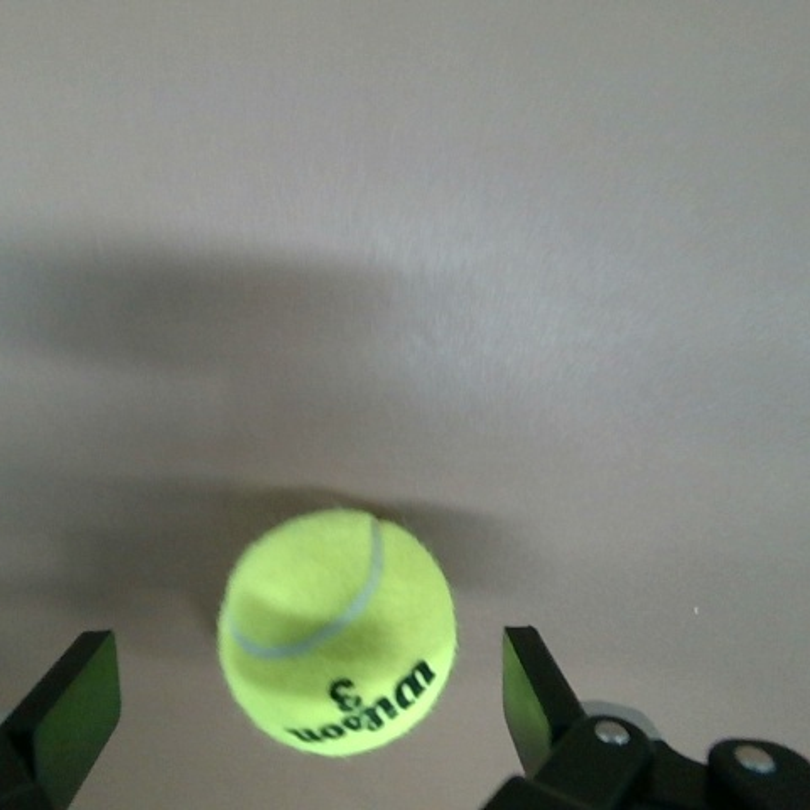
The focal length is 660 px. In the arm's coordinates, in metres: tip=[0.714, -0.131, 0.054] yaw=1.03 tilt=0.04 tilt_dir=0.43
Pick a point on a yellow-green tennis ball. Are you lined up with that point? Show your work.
Yellow-green tennis ball: at (338, 616)
Going straight down, the gripper lands at: (311, 644)
Gap right in the picture ≈ 0.007 m
Gap up in the picture ≈ 0.006 m
Picture right, in the arm's axes = (cos(yaw), sin(yaw)) = (cos(1.03), sin(1.03)) = (0.515, 0.857)
Picture up, in the arm's axes = (-sin(yaw), cos(yaw)) = (-0.857, 0.515)
Move = gap right × picture right + gap up × picture up = 0.007 × (0.515, 0.857) + 0.006 × (-0.857, 0.515) = (-0.002, 0.009) m
New position = tip + move = (0.714, -0.131) + (-0.002, 0.009) = (0.712, -0.122) m
Length of the move = √((-0.002)² + 0.009²) = 0.009 m
Lined up (within 0.02 m)? 0.009 < 0.02, so yes
